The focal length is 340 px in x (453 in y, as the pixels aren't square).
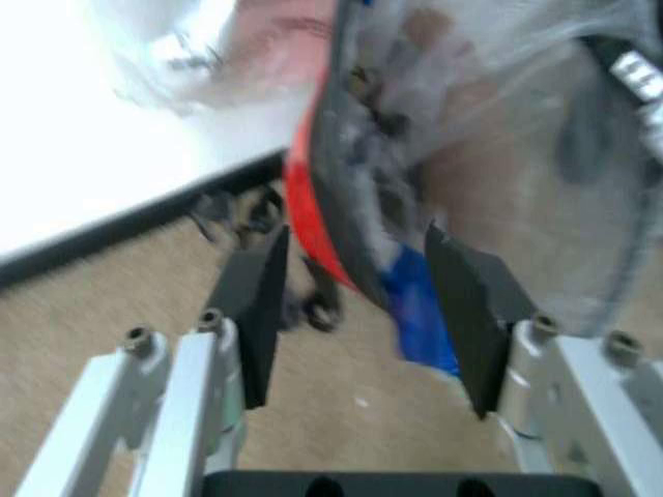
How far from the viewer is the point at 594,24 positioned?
0.743 ft

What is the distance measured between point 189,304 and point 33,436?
215 millimetres

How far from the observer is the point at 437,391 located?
482mm

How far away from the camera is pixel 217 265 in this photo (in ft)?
1.732

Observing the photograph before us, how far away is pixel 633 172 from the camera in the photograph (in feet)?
0.740

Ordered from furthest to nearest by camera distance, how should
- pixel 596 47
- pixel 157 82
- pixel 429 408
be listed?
pixel 429 408, pixel 157 82, pixel 596 47

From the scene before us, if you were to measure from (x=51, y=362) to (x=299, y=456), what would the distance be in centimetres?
35.2

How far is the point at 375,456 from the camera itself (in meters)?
0.443

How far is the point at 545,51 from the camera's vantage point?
0.244 m

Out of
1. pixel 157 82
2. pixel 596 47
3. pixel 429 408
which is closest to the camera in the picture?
pixel 596 47

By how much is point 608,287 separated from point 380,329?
12.54 inches

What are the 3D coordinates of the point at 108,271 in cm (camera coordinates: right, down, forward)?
(-33.9, 2.7, 50.7)

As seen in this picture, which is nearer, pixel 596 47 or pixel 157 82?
pixel 596 47

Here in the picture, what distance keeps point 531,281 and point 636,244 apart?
61 mm

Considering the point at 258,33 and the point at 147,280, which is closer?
the point at 258,33

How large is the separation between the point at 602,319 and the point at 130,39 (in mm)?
412

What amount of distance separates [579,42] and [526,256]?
11.6cm

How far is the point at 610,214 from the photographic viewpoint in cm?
23.1

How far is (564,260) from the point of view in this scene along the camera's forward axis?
0.240 metres

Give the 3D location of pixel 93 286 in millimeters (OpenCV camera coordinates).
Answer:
(-354, 43, 497)

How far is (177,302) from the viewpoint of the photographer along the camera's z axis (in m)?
0.500

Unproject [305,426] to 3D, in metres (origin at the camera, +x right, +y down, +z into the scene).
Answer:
(-0.034, 0.179, 0.448)

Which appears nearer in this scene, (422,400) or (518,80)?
(518,80)
